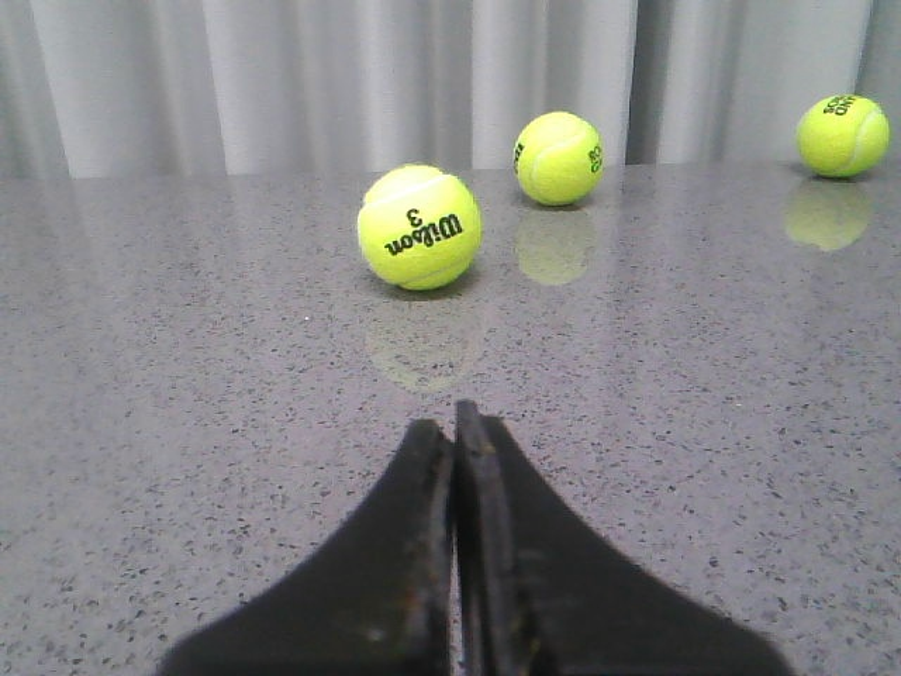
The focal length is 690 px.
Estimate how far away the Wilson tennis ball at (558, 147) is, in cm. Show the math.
Actual span: about 6.9 cm
Edges: (558, 111), (558, 204)
Span in pixels = 204 - 111 = 93 px
Depth = focal length * actual span / span in pixels = 690 * 6.9 / 93 = 51.2 cm
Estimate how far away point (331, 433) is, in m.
0.271
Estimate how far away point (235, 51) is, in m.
0.612
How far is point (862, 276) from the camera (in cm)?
39.3
